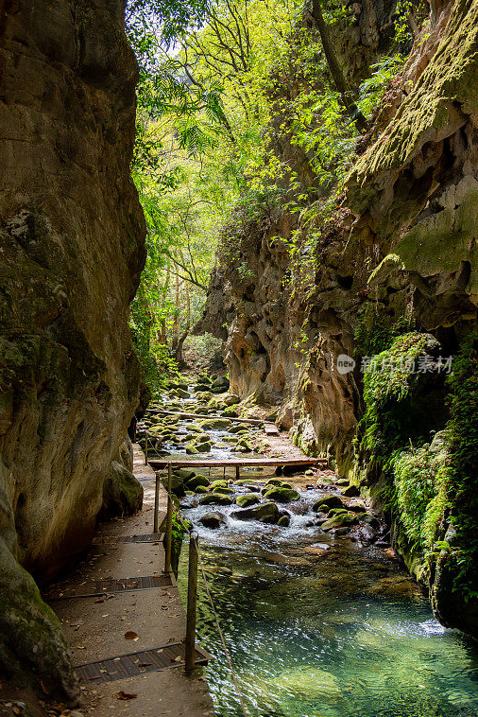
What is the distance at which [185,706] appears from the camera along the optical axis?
12.4ft

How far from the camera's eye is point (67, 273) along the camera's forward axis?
5.71m

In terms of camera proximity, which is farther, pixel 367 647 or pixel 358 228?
pixel 358 228

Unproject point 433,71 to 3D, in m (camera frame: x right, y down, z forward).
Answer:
(2.98, -4.40, 7.29)

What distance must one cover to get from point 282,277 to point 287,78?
26.8 ft

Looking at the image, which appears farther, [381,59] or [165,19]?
[381,59]

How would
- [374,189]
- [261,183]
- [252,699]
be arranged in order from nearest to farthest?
[252,699] → [374,189] → [261,183]

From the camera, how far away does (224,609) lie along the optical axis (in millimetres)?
7003

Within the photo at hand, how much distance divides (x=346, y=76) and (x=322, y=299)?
346 inches

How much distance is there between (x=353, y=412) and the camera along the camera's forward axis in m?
13.4

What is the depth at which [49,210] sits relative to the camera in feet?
18.8

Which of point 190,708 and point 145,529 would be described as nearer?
point 190,708

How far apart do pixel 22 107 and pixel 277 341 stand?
19.0m

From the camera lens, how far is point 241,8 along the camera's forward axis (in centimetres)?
2254

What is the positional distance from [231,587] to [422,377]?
16.3 feet

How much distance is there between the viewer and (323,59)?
17.2 m

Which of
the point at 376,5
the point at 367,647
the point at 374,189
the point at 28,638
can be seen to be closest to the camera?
the point at 28,638

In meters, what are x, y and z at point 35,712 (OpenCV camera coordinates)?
(-1.40, 2.43, 3.18)

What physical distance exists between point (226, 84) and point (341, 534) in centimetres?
1788

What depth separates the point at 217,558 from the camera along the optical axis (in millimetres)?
8935

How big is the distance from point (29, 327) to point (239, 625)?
493cm

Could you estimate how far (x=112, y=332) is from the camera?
7.39 m

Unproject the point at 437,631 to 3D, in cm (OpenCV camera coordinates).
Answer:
(270, 370, 636)
